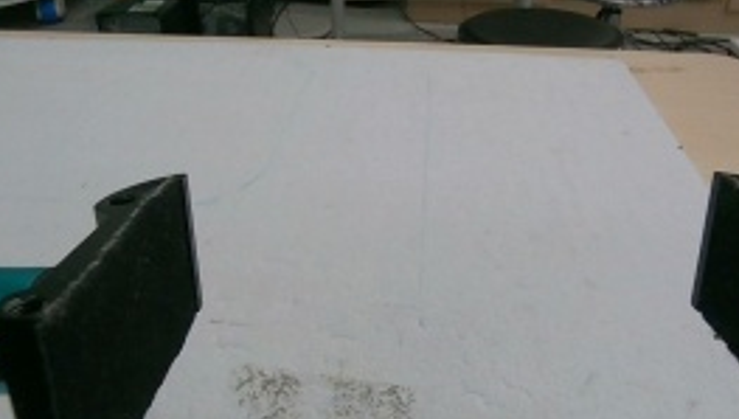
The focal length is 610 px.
The estimated depth of the surface at (265,111) from the camera is three hundred twenty-six millimetres.
Between the surface at (63,66) and the surface at (420,201), the one closer to the camera is the surface at (420,201).
Measured from the camera, the farther of the surface at (245,234) and the surface at (571,142) is the surface at (571,142).
Measured from the camera, the closer of the surface at (108,248) and the surface at (723,350) is the surface at (108,248).
